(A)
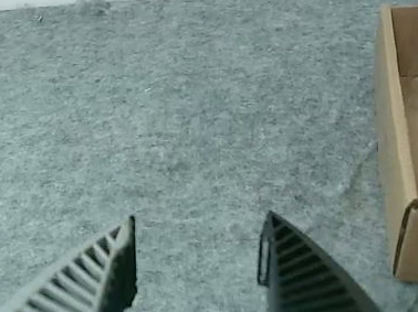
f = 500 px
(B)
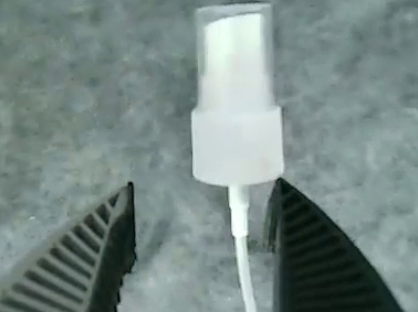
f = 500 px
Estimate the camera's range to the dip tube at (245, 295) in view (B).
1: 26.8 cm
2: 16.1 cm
2
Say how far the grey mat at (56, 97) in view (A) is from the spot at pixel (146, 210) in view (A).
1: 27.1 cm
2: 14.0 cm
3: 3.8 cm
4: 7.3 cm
2
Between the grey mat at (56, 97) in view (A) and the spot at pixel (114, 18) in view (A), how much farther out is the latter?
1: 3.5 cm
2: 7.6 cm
2
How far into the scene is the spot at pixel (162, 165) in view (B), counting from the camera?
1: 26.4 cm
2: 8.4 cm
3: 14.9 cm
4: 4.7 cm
3
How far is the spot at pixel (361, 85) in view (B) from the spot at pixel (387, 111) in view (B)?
1.1 cm.
